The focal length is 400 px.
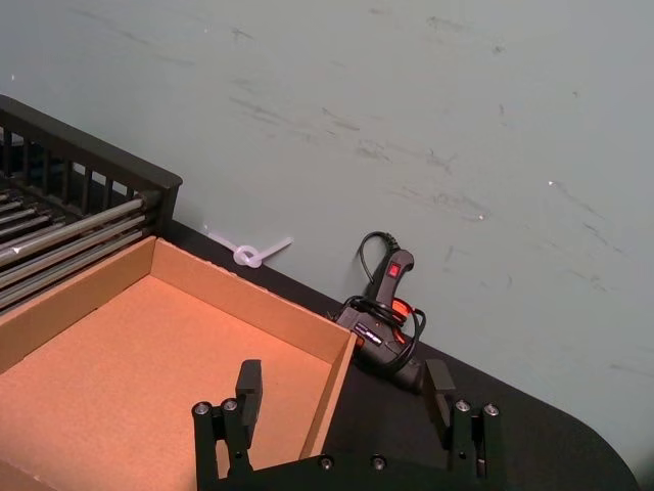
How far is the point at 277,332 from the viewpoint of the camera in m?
0.355

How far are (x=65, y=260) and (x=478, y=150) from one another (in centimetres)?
32.9

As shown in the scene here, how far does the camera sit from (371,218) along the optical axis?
396 millimetres

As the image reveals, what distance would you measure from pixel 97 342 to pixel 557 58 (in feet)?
1.317

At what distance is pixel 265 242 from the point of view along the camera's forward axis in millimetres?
446

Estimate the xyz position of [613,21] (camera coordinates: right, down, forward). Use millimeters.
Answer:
(203, -164, 285)

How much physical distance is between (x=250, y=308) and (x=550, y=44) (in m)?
0.318

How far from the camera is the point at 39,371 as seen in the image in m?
0.253

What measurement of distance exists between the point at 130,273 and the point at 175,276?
0.126ft

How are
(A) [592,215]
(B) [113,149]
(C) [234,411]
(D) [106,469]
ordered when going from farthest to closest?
1. (B) [113,149]
2. (A) [592,215]
3. (D) [106,469]
4. (C) [234,411]

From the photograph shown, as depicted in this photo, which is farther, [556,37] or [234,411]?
[556,37]

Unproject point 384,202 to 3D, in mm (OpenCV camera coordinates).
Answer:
(53, -47, 385)

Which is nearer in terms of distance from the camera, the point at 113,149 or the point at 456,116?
the point at 456,116

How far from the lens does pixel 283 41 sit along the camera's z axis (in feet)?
1.193

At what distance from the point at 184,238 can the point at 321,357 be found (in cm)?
20.8

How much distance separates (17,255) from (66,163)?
168 mm

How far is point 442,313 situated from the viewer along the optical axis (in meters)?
0.408

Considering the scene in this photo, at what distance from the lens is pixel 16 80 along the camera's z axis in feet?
1.558

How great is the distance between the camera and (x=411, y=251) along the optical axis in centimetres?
39.4

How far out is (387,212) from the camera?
38.8cm

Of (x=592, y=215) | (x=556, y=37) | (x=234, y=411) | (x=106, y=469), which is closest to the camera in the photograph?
(x=234, y=411)

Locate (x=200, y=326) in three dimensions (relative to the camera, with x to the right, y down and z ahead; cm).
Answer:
(-10.8, 6.3, 33.7)

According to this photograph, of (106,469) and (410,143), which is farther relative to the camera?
(410,143)
